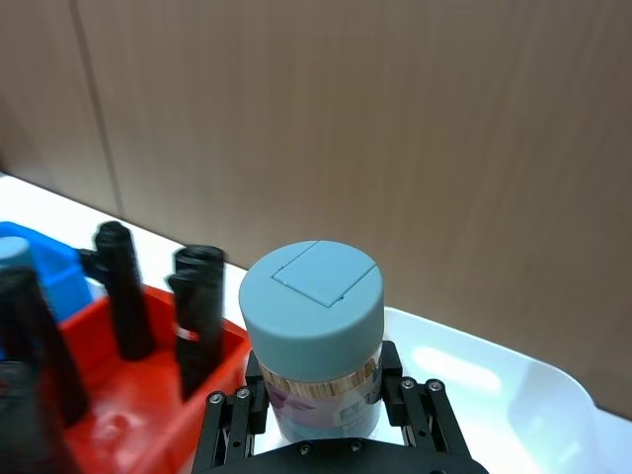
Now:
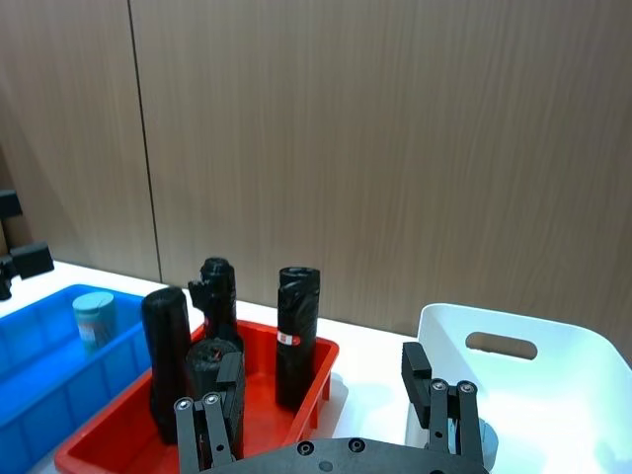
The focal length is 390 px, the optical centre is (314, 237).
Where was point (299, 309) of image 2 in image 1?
[192, 301]
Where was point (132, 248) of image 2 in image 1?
[90, 177]
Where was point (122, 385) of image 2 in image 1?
hidden
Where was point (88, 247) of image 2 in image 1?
[50, 170]
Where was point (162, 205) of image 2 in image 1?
[112, 134]
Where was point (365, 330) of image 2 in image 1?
hidden
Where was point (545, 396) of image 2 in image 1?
[494, 434]
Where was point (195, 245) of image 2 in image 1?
[148, 183]
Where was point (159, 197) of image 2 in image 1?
[108, 124]
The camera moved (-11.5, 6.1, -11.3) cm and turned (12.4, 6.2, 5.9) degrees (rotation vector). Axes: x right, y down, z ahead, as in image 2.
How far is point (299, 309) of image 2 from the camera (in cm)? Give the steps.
In image 1: (192, 301)
Lens distortion: small
Without the rotation = (192, 301) rotated by (-12.4, -6.2, -5.9) degrees = (146, 413)
Disparity in x = 146 - 299 = -153 px
Pixels from centre = 146 - 314 = -168 px
Depth = (focal length * move right - pixels from centre * move ahead) / disparity = (390 * (-11.5) - (-168) * (-11.3)) / (-153) = (-4485 - 1898.4) / (-153) = -6383.4 / (-153) = 41.7 cm
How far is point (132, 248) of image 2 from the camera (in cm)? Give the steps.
In image 1: (90, 177)
Lens distortion: small
Without the rotation = (90, 177) rotated by (-12.4, -6.2, -5.9) degrees = (30, 288)
Disparity in x = 30 - 132 = -102 px
Pixels from centre = 30 - 314 = -284 px
Depth = (focal length * move right - pixels from centre * move ahead) / disparity = (390 * (-11.5) - (-284) * (-11.3)) / (-102) = (-4485 - 3209.2) / (-102) = -7694.2 / (-102) = 75.4 cm
